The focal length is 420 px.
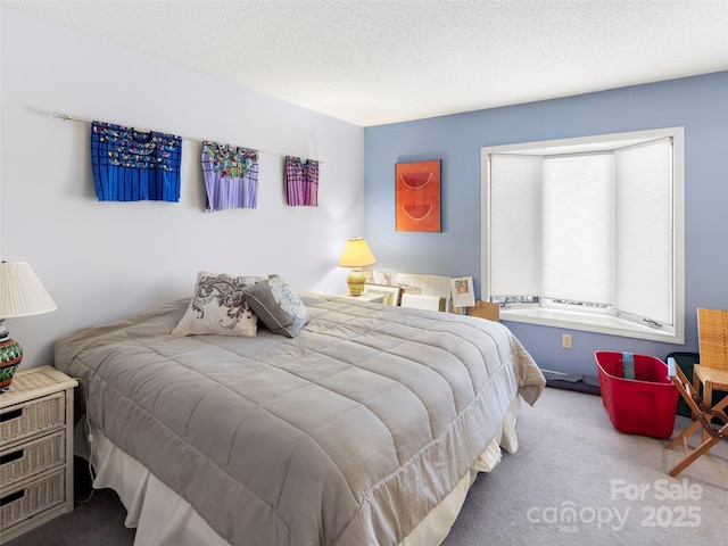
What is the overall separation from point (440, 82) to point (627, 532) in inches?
118

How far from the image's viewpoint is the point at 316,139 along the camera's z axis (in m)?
4.06

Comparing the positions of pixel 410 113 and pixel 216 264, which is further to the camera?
pixel 410 113

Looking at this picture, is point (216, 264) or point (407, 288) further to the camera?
point (407, 288)

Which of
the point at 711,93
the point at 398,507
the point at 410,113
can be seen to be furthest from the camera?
the point at 410,113

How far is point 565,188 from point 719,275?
4.53ft

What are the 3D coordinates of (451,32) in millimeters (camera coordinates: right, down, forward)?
(498, -1376, 2383)

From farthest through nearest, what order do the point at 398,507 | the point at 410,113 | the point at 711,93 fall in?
the point at 410,113 → the point at 711,93 → the point at 398,507

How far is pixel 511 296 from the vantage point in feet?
13.2

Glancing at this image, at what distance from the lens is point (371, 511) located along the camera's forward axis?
123 cm

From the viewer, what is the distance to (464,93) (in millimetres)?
3447

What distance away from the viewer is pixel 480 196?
13.0 ft

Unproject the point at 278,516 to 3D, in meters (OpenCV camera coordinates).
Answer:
(-0.25, 0.71, 1.21)

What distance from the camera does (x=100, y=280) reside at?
2545 mm

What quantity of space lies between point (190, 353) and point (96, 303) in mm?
911

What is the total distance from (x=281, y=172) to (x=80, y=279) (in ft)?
5.98

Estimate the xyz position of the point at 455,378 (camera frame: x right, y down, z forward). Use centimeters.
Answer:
(41, 48, 189)

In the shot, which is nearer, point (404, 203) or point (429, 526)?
point (429, 526)

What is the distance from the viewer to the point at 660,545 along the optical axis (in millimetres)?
1759

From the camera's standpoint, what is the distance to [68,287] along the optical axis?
2.41 meters

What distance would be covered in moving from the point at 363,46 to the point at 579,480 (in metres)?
2.78

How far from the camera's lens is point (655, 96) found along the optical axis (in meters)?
3.13

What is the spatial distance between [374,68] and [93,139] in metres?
1.85
